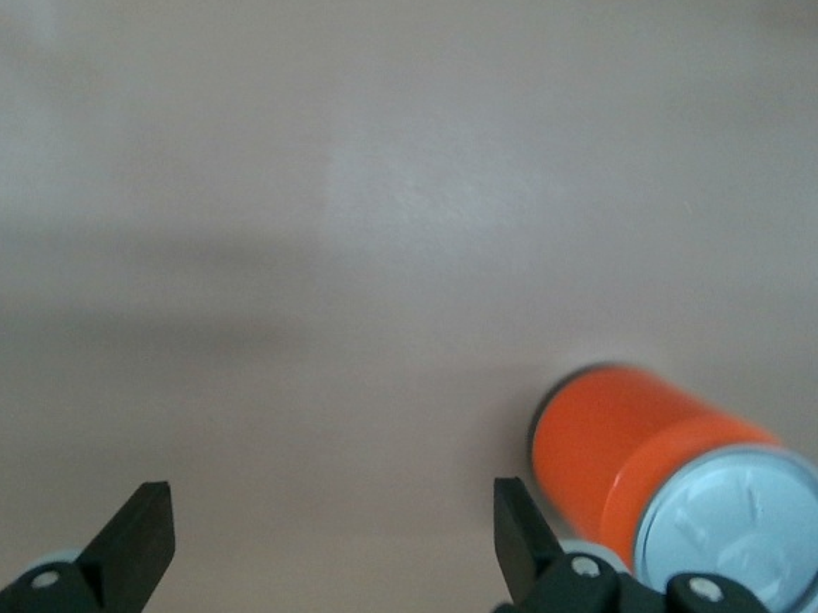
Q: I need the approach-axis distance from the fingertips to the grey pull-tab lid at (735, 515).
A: about 23.2 centimeters
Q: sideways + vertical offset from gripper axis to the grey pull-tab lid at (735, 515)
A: 29.2 centimeters to the right / 14.2 centimeters down
